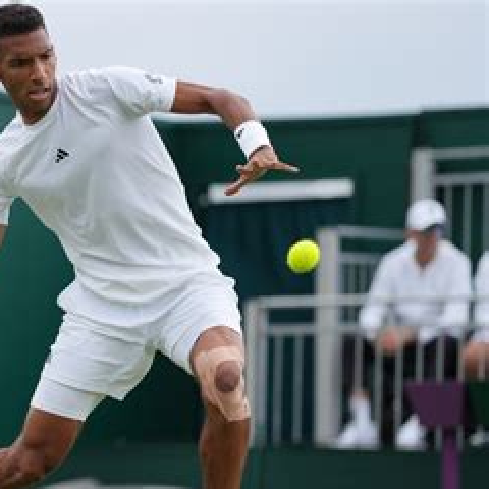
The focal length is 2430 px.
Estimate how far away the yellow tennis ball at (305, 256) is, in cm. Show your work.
Edge pixels: (303, 238), (303, 274)
Physical size: about 11.7 cm
Apparent size = 274 - 238 = 36 px
Depth = focal length * physical size / apparent size = 2430 * 11.7 / 36 = 789.8 cm
